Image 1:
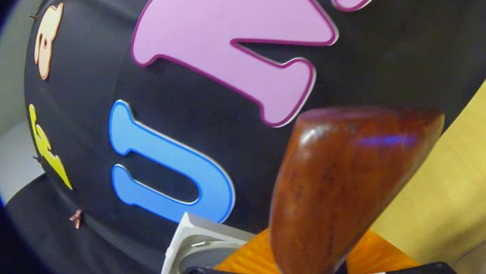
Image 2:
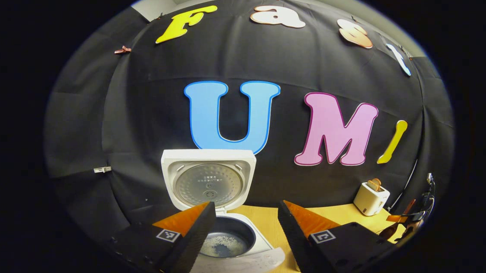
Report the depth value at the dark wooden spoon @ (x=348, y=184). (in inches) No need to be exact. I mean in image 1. 2 in, roughly.
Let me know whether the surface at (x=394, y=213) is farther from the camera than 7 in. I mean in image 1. Yes
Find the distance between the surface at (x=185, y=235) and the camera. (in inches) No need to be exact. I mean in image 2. That's 3 in.
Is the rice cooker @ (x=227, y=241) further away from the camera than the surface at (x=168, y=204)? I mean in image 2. No
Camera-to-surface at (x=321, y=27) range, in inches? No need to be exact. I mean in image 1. Around 10 in.
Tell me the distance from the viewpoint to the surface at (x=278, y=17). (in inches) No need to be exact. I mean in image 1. Around 10 in.
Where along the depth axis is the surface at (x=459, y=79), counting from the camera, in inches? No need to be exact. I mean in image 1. Maybe 10 in.
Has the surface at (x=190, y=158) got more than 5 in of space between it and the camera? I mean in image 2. Yes
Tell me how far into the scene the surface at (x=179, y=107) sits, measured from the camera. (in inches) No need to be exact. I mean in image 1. Close to 14 in.
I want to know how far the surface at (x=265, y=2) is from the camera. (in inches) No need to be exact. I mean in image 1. It's about 10 in away.
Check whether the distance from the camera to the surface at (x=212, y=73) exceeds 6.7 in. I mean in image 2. Yes
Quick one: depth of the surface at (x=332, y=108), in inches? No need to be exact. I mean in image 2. The surface at (x=332, y=108) sits about 15 in away.
